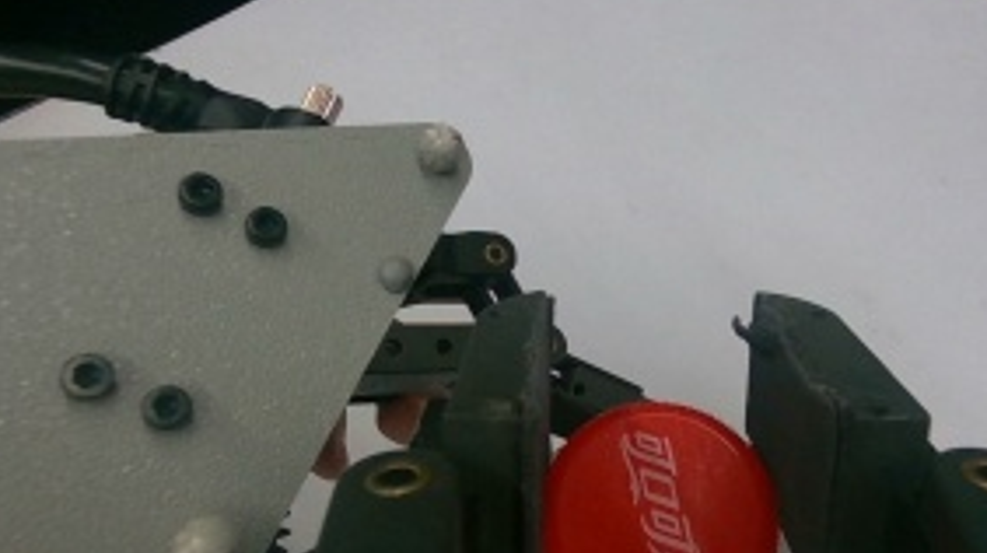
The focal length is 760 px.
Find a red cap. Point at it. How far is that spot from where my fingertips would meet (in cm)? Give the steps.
Where the fingertips would meet: pixel (643, 355), depth ≈ 11.2 cm
Red cap: pixel (659, 495), depth ≈ 9.4 cm
Ahead = object depth - fingertip depth = 9.4 - 11.2 = -1.8 cm
Right of the fingertips ≈ 0.1 cm
Down from the fingertips ≈ 1.6 cm
Distance = √(ahead² + right² + down²) = √((-1.8)² + 0.1² + 1.6²) = 2.4 cm
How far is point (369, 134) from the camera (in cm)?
7.4
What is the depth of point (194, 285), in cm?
6.3
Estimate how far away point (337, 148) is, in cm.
7.2
